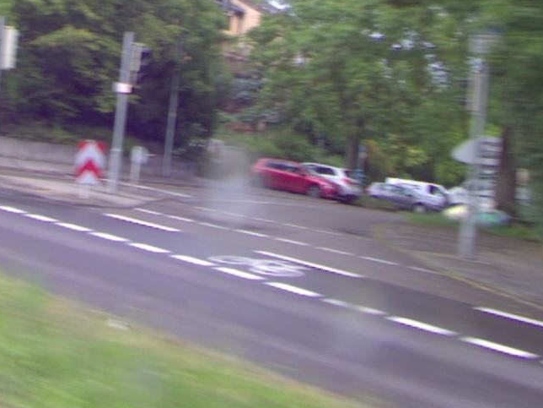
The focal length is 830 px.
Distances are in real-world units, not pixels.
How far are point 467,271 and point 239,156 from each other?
2932cm

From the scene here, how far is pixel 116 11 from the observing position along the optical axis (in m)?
28.2

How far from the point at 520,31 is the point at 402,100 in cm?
2796

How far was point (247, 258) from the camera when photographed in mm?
11214

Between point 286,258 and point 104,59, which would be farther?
point 104,59

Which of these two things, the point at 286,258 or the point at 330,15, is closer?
the point at 286,258

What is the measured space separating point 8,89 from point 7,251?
54.0 feet

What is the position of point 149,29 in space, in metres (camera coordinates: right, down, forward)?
(-3.67, -5.06, 24.92)

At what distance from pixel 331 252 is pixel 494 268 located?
8.01 feet

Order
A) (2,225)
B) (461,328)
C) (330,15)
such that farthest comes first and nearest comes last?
(330,15), (2,225), (461,328)

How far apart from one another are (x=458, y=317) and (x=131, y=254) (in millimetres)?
3564

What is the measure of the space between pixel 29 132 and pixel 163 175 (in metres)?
5.67

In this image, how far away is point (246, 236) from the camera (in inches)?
535

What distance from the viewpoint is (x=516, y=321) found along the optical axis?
9.85 metres

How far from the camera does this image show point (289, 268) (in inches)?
433

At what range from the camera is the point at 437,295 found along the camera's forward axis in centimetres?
1101

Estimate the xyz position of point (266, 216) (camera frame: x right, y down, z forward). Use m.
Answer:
(-0.16, 0.26, 18.74)

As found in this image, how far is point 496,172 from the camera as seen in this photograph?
2411 centimetres

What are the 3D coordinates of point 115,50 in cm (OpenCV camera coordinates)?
(-455, -435, 2414)

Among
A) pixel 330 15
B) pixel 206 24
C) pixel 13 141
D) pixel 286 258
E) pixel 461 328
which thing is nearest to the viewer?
pixel 461 328

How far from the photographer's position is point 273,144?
156 ft

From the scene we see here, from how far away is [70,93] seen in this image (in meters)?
26.1
